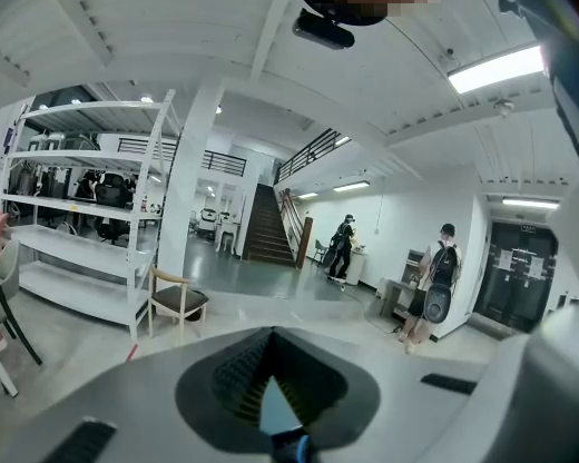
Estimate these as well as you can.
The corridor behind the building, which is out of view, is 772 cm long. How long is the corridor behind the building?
The corridor behind the building is 772 cm long.

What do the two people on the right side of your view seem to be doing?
Standing near the counters

Which of these two is further from the camera: the spot at [321, 311], the chair at pixel [177, 303]?
Comparing the chair at pixel [177, 303] and the spot at [321, 311], the more distant object is the spot at [321, 311].

Which one is closer up, the spot at [364, 166] or the spot at [236, 148]?
Between the spot at [364, 166] and the spot at [236, 148], the one more in the foreground is the spot at [364, 166].

Is the spot at [202, 232] further away from the camera than the spot at [147, 116]? Write 1 for yes and 0 for no.
1

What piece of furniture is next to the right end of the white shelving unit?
A wooden chair with a dark seat

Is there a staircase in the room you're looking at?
Yes, there is.

Distance of the spot at [287, 299] from the lens?
The depth at the spot at [287, 299] is 1.93 m.

